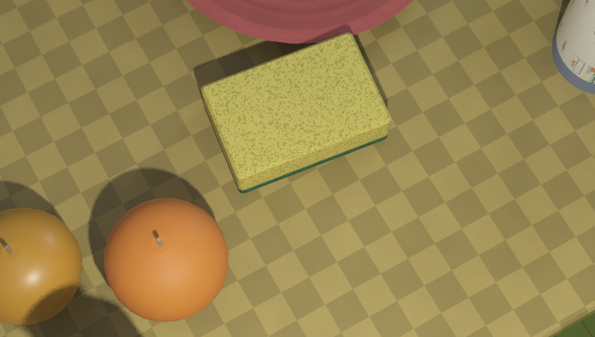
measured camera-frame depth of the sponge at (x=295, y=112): 75 cm
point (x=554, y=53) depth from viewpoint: 79 cm
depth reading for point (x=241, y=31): 78 cm
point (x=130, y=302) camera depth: 69 cm
